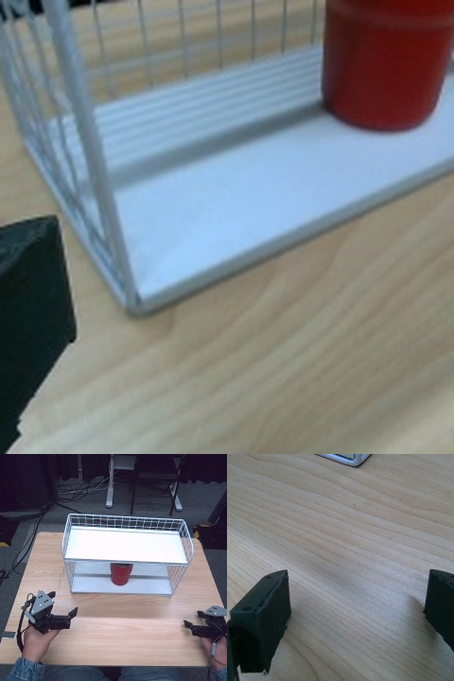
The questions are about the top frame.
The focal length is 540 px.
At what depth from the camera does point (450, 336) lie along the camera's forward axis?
0.221 metres

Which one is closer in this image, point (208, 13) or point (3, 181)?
point (3, 181)

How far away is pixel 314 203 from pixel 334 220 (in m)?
0.013

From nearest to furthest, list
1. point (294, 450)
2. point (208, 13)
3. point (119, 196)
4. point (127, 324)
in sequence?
1. point (294, 450)
2. point (127, 324)
3. point (119, 196)
4. point (208, 13)

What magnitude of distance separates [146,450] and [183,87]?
0.766 feet

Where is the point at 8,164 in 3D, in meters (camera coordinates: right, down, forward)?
(-0.123, -0.036, 0.325)

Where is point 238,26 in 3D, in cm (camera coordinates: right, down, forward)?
(1.1, -17.1, 46.4)

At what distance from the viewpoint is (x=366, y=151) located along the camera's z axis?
29.7cm

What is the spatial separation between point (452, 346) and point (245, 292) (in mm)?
95

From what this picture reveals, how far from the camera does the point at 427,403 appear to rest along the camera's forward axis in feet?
0.654

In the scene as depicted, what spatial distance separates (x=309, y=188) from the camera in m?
0.276

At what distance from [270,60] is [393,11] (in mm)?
131

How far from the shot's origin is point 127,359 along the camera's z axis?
0.733ft

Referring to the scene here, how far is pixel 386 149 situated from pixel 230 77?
0.121m

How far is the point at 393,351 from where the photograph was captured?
0.714 feet

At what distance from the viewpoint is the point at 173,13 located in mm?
484

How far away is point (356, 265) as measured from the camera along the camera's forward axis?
0.255 m

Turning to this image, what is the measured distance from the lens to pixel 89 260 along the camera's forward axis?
10.47 inches

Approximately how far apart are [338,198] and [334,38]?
9.1cm

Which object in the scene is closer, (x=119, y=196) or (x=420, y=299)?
(x=420, y=299)

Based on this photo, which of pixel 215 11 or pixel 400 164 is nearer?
pixel 400 164

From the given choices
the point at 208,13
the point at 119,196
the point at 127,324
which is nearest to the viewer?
the point at 127,324

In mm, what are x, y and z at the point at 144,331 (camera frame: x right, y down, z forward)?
(-34, 45, 233)
